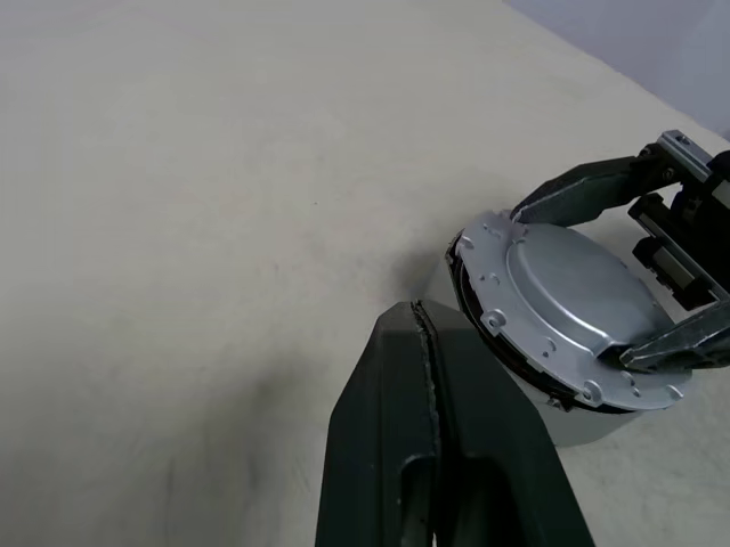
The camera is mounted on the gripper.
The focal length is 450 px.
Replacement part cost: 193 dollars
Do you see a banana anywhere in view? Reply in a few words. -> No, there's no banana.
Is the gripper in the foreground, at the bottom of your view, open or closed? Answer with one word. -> Closed
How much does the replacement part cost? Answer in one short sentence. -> The replacement part costs 193 dollars.
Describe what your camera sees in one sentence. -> Dark gripper fingers are in the foreground over a pale surface, and at the right a second gripper is at a round silver-grey object with a scalloped metal rim.
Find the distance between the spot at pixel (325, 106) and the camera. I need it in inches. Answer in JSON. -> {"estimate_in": 11.6}
